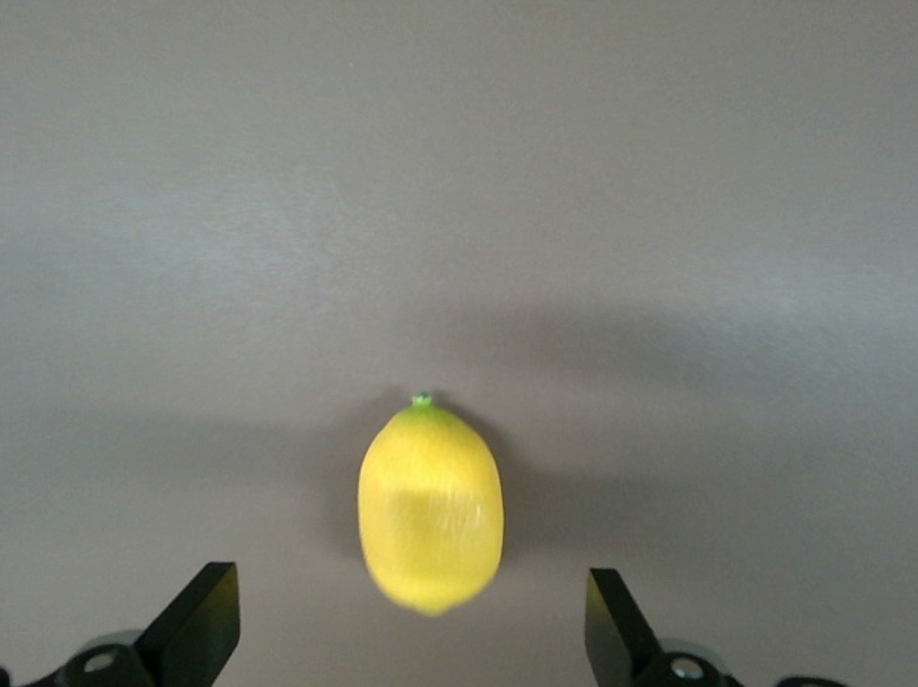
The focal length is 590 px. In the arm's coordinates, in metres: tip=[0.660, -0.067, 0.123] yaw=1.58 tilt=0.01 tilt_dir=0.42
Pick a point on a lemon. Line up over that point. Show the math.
Lemon: pixel (429, 504)
Going straight down, the gripper lands at: (424, 514)
Gap right in the picture ≈ 0.003 m
Gap up in the picture ≈ 0.003 m
Picture right, in the arm's axes = (cos(yaw), sin(yaw)) = (cos(1.58), sin(1.58)) = (-0.009, 1.000)
Picture up, in the arm's axes = (-sin(yaw), cos(yaw)) = (-1.000, -0.009)
Move = gap right * picture right + gap up * picture up = 0.003 * (-0.009, 1.000) + 0.003 * (-1.000, -0.009) = (-0.003, 0.003) m
New position = tip + move = (0.660, -0.067) + (-0.003, 0.003) = (0.657, -0.064) m
Length of the move = sqrt((-0.003)^2 + 0.003^2) = 0.004 m
Lined up already (within 0.02 m)? 0.004 < 0.02, so yes
